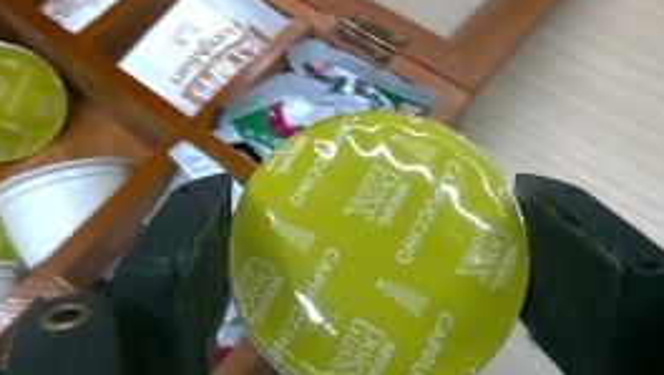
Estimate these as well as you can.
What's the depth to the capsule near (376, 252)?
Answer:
8.5 centimeters
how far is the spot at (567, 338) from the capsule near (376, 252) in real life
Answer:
3.0 centimeters
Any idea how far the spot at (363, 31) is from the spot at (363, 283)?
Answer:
13.4 centimeters
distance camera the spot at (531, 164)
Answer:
22.8 centimeters
